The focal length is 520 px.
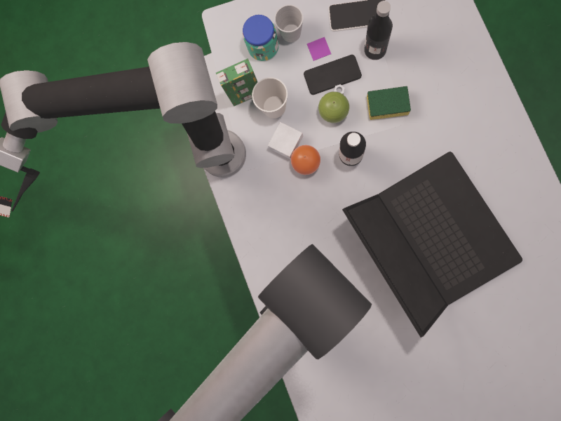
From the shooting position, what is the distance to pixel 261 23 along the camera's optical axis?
131.8 centimetres

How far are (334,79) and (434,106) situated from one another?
0.899 feet

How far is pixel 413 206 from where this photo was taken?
1325 millimetres

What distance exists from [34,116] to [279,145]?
580 mm

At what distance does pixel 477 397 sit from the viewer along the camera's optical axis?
1.275 metres

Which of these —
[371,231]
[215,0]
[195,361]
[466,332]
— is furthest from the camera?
[215,0]

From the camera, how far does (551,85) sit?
198.9cm

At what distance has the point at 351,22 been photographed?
139.6 centimetres

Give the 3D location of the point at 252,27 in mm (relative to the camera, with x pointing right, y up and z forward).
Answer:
(-73, 469, 1319)

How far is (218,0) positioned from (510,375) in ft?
5.809

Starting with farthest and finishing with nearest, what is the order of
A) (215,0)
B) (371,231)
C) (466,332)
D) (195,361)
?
(215,0), (195,361), (466,332), (371,231)

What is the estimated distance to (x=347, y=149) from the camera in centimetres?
123.4

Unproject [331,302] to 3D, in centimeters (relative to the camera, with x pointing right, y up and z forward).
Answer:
(6.2, -11.1, 62.5)

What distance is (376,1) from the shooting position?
139.5 cm

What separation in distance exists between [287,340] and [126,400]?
1610 millimetres

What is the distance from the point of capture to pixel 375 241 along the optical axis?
46.95 inches

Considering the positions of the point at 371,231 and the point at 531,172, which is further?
the point at 531,172

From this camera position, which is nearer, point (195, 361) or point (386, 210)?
point (386, 210)

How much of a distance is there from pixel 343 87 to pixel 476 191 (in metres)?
0.438

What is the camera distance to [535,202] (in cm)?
130.9

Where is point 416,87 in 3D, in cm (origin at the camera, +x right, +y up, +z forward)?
(36.1, 32.7, 136.9)

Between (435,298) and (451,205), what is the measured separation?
0.242 meters

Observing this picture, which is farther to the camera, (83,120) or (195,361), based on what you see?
(83,120)
